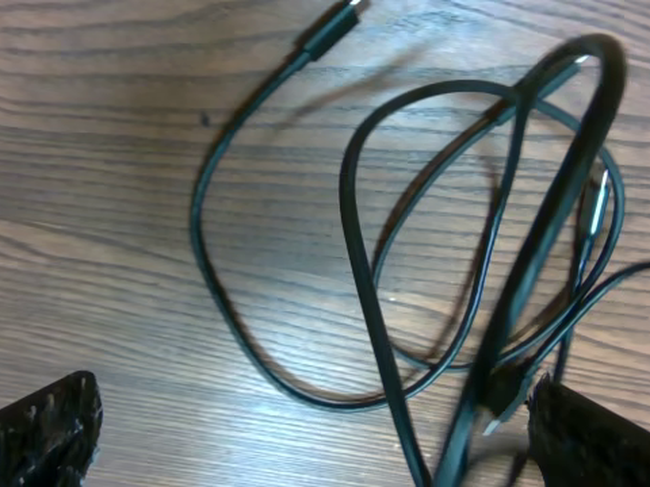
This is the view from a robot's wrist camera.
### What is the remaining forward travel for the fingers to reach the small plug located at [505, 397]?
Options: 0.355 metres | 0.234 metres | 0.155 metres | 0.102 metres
0.102 metres

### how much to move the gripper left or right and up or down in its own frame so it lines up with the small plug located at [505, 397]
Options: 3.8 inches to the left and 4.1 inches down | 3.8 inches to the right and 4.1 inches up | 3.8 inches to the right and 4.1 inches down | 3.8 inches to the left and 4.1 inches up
3.8 inches to the right and 4.1 inches down

